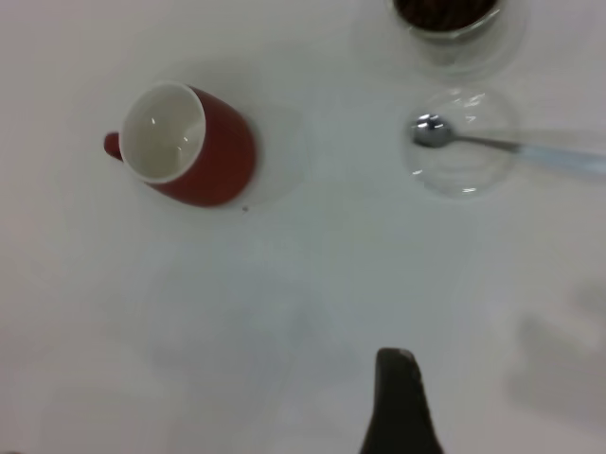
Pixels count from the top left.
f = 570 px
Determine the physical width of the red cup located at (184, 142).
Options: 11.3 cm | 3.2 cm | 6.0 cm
11.3 cm
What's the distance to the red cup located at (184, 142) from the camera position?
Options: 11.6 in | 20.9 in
20.9 in
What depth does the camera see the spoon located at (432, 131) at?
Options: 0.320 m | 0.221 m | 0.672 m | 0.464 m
0.464 m
